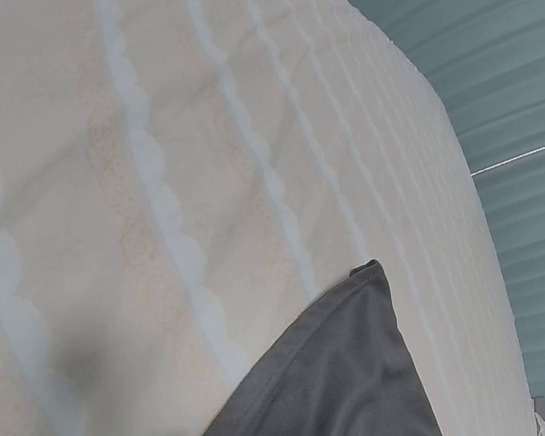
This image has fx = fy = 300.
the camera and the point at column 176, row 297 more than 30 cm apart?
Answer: No.
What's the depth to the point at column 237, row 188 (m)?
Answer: 0.183 m.
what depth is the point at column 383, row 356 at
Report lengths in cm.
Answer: 19.6 cm.
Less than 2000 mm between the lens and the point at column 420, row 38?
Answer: Yes.
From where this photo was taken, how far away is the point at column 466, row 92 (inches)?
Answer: 48.8 in.
